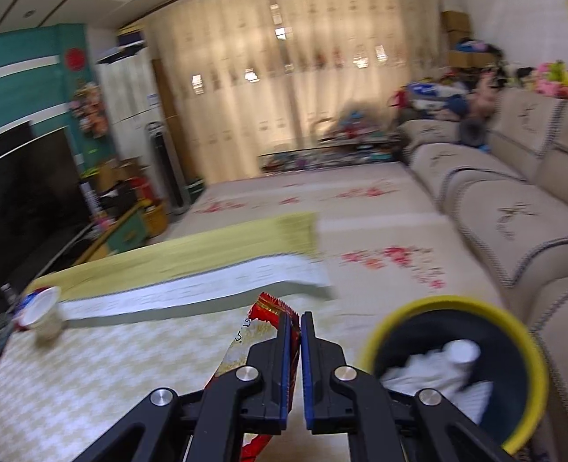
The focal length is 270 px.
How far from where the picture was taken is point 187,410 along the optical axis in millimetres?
63

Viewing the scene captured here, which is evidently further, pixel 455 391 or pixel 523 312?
pixel 523 312

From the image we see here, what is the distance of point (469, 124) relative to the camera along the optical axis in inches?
58.17

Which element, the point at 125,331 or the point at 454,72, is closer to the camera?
the point at 125,331

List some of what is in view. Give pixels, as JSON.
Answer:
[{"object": "beige sofa", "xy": [538, 212]}]

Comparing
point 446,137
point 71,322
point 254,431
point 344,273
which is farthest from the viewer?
point 446,137

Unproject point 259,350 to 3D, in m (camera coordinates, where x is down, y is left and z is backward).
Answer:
(0.042, 0.009, -0.089)

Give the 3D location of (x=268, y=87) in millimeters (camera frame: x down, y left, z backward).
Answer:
(-1426, 166, -2422)

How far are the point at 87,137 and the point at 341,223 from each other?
2.266m

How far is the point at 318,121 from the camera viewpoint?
2562 mm

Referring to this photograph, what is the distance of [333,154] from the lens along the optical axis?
232.8cm

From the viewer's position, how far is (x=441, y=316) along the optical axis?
30.2 cm

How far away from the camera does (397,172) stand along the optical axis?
1.963 metres

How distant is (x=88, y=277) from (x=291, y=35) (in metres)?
2.611

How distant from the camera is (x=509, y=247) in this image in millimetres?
681

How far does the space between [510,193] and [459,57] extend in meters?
1.549

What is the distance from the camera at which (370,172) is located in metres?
2.060

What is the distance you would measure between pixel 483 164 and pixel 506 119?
50.3 cm
